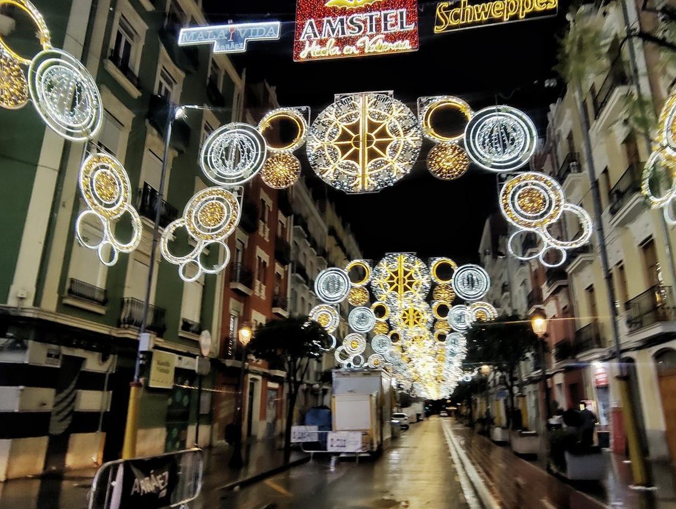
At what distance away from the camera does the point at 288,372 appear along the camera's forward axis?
21.1 meters

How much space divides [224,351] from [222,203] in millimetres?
14176

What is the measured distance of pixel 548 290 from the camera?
88.6ft

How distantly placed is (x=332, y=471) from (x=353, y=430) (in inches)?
159

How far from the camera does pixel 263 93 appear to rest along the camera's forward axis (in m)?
30.5

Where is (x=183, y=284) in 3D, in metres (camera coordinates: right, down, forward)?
(-6.89, 1.34, 22.66)

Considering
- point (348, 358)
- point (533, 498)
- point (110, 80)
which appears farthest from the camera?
point (348, 358)

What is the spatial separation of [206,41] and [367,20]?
287cm

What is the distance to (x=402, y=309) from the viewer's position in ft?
69.2

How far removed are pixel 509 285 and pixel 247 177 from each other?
125ft

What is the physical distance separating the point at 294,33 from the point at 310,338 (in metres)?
14.7

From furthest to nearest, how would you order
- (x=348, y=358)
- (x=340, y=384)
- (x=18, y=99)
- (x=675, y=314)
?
1. (x=348, y=358)
2. (x=340, y=384)
3. (x=675, y=314)
4. (x=18, y=99)

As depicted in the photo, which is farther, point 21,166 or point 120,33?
point 120,33

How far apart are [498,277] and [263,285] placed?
2973 centimetres

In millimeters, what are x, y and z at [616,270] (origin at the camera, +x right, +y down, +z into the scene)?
(11394, 634, 19421)

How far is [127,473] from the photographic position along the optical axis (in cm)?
632

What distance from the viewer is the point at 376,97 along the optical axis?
30.7 feet

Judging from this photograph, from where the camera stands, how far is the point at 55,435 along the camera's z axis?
14.7 meters

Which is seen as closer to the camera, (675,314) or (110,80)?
(675,314)

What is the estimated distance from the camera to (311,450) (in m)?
20.4

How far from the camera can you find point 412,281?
19928mm

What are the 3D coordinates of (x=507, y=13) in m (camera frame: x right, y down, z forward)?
(2.72, -3.85, 7.75)

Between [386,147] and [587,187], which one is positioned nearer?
[386,147]
